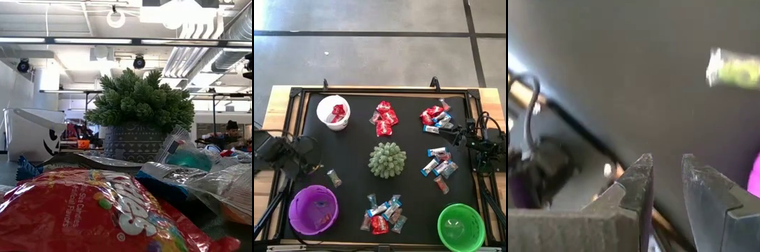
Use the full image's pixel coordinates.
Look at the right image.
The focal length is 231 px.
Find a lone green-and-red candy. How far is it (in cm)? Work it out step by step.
Location: (746, 70)
Edges: (744, 87), (747, 54)
Size in the image = √((747 − 744)² + (87 − 54)²) = 33 px
Physical size ≈ 3.6 cm
Distance = focal length × physical size / size in the image = 231 × 3.6 / 33 = 25.2 cm
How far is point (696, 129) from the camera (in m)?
0.272
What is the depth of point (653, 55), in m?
0.261
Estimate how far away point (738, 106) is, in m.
0.263
